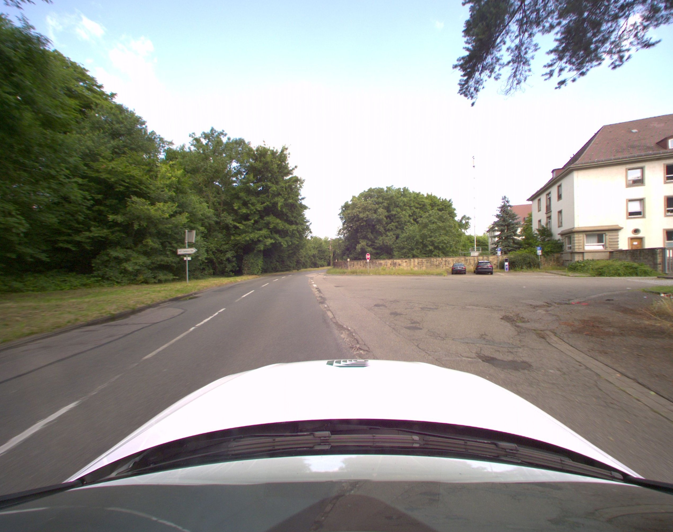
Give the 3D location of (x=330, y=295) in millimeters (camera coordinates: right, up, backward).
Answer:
(-248, -1342, -11932)

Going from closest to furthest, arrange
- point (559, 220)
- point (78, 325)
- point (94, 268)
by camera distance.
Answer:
point (78, 325) → point (94, 268) → point (559, 220)

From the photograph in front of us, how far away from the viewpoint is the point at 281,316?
728cm

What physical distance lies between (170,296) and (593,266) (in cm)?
3534

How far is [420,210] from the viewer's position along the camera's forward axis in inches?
2483

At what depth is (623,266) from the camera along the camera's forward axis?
2275 cm

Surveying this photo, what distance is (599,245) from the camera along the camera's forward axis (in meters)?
29.0

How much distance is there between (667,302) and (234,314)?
10.3 metres

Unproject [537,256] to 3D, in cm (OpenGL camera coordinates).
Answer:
(2689, 123, -3353)

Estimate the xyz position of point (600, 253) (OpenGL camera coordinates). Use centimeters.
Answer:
(3014, 135, -2842)

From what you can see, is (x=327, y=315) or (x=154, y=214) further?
(x=154, y=214)

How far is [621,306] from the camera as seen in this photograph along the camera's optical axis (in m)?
8.24

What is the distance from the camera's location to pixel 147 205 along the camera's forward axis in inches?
742

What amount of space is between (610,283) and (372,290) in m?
14.4

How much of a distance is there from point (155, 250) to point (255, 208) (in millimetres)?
12896

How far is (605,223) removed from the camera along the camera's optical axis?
92.9 ft

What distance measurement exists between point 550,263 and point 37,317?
44751 millimetres

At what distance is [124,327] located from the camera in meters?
6.89

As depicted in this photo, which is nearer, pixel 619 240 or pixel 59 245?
pixel 59 245

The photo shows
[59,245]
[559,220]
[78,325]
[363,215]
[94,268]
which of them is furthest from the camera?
[363,215]

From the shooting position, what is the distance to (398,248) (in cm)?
5817

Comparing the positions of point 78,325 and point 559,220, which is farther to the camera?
point 559,220

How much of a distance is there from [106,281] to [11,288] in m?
4.97
